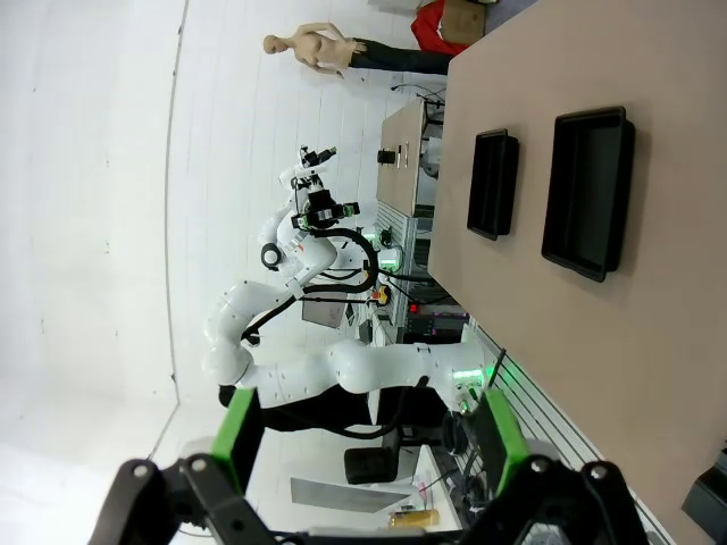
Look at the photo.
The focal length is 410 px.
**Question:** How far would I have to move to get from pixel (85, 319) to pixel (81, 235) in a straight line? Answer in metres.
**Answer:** 0.84 m

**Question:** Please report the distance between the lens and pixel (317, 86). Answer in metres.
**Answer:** 3.26 m

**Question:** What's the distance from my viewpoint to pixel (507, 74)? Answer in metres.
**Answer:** 0.65 m

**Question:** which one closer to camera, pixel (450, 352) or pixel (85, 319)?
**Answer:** pixel (450, 352)

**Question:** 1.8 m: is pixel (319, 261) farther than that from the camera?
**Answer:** no

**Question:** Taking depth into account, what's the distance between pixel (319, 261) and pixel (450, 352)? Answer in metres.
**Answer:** 0.41 m

